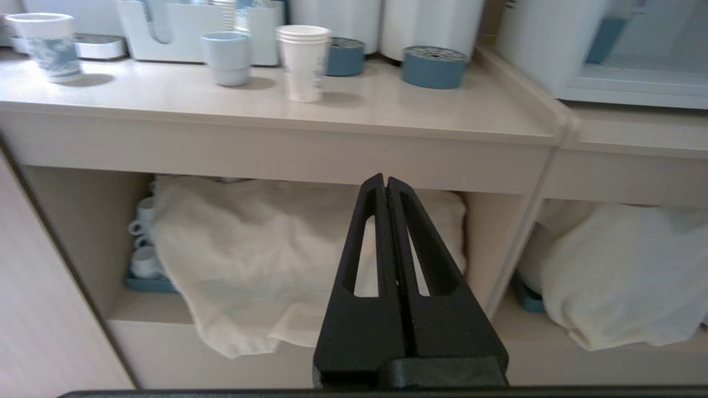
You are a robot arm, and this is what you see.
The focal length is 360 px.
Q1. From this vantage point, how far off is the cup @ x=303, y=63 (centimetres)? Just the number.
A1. 52.3

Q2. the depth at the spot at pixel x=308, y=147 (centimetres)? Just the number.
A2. 53.0

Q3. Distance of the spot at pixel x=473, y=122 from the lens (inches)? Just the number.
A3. 21.1

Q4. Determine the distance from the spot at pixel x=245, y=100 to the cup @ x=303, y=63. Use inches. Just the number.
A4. 4.3

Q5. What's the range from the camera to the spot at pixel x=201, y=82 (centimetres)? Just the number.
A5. 61.7

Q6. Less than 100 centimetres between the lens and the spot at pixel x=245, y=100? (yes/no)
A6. Yes

